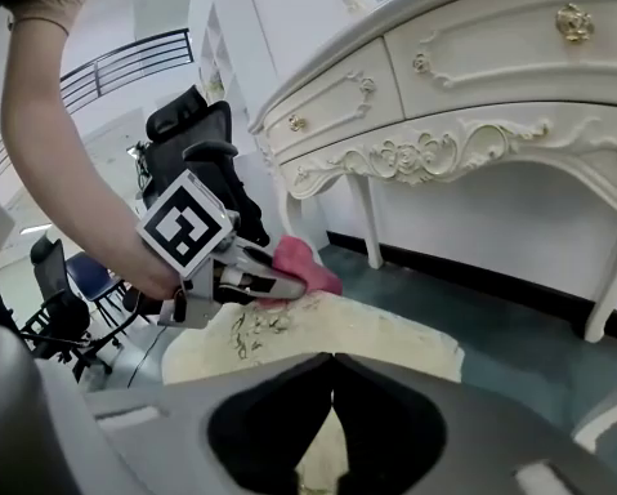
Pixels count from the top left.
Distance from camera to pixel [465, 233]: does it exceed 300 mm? Yep.
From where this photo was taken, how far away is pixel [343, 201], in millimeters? Approx. 1130 mm.
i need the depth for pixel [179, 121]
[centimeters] Approx. 81.9 cm.
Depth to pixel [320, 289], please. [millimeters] Approx. 271 mm.
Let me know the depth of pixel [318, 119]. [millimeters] Approx. 324 mm.
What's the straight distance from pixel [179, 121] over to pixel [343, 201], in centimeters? Approx. 98.9 cm.
